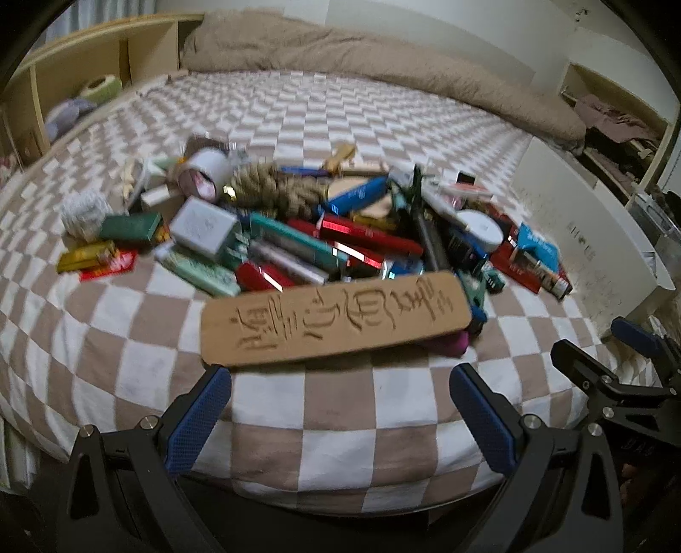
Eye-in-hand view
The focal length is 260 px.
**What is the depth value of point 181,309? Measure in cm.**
14.7

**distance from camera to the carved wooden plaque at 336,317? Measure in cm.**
14.8

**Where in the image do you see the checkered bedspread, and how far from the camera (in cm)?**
141,314, 13.6cm

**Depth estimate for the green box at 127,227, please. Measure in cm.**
15.9

